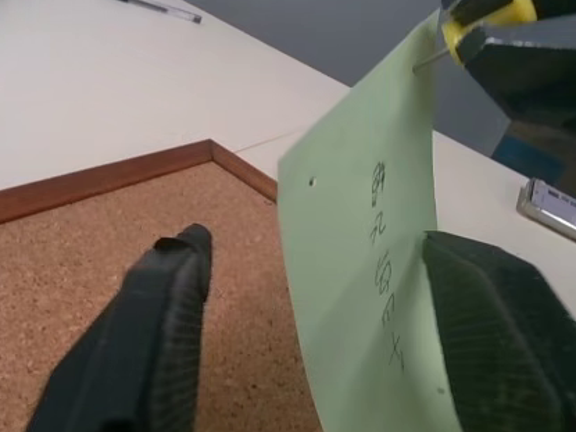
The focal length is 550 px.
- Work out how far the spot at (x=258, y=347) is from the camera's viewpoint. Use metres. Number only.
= 0.20
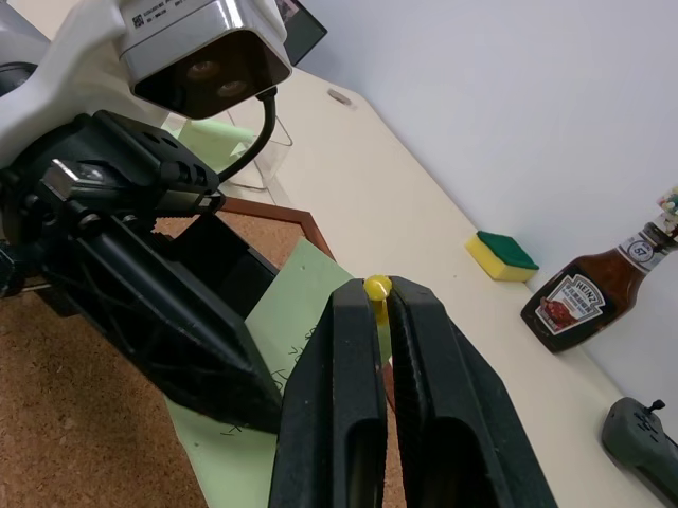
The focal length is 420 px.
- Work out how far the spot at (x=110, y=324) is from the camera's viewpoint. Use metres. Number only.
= 0.11
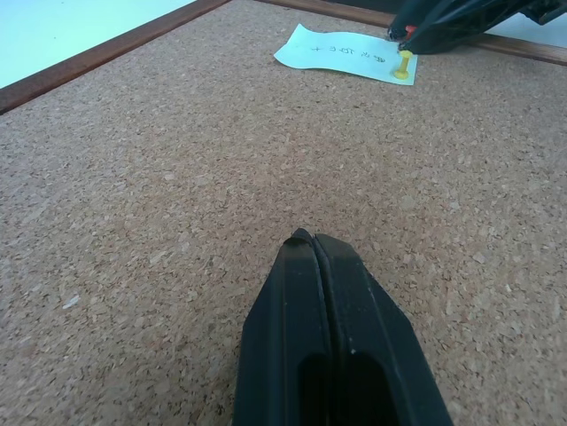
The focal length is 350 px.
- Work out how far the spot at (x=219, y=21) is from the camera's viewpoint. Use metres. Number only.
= 0.23
